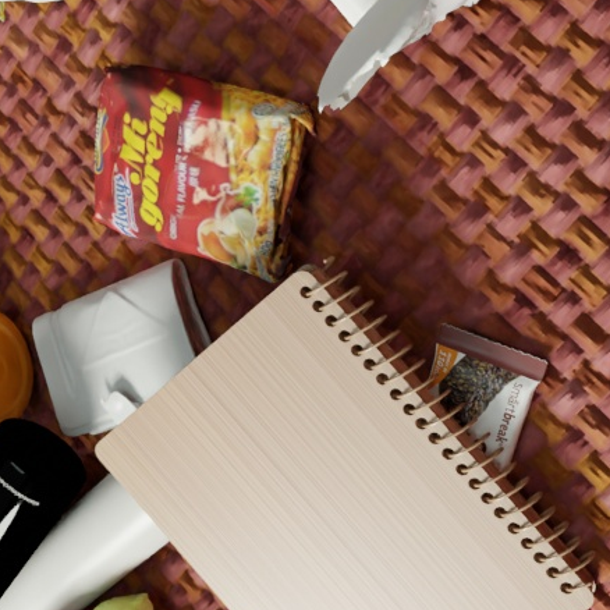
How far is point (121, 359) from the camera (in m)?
0.730
